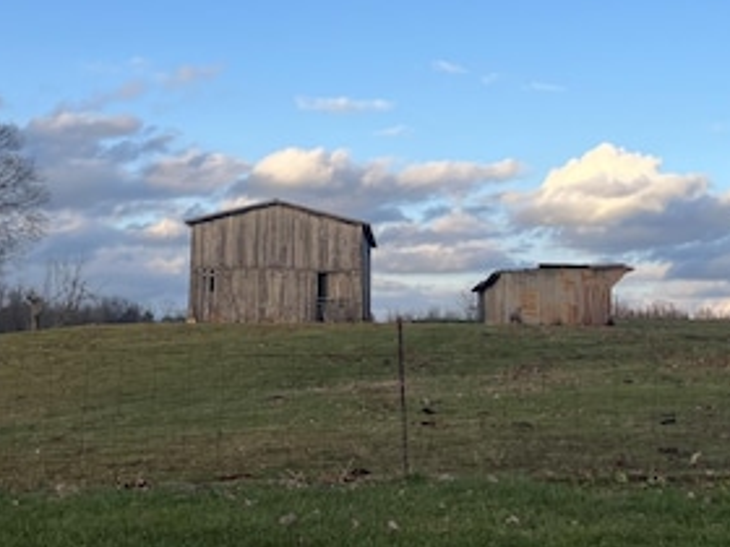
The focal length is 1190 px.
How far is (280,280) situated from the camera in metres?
60.0

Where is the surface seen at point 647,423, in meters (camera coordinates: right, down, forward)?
(4.30, 2.28, 19.14)

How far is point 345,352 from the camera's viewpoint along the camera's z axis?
1585 inches

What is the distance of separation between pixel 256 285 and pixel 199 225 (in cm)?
419

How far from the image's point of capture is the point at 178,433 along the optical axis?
788 inches

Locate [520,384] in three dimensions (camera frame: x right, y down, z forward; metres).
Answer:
(3.58, 2.58, 28.83)

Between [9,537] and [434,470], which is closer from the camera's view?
[9,537]

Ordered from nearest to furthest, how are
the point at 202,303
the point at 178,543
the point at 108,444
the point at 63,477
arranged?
the point at 178,543, the point at 63,477, the point at 108,444, the point at 202,303

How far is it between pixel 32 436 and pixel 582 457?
10.4m

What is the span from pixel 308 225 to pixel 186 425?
39.0 meters

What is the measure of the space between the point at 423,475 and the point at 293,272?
47618mm

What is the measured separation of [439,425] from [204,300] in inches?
1653

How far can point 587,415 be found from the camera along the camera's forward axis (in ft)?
67.7

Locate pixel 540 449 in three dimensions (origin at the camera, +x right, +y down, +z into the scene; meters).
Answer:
(2.22, 2.24, 15.84)

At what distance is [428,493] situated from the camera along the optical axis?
11.1 meters

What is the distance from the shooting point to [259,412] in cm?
2437

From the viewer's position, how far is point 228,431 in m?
20.0

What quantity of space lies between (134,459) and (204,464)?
1.53m

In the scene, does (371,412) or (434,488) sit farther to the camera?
(371,412)

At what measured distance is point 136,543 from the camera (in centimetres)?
861

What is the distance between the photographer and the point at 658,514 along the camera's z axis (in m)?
10.0

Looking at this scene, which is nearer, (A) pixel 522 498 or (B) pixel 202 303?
(A) pixel 522 498

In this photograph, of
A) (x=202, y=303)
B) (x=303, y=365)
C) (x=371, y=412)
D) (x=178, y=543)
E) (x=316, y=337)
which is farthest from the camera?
(x=202, y=303)
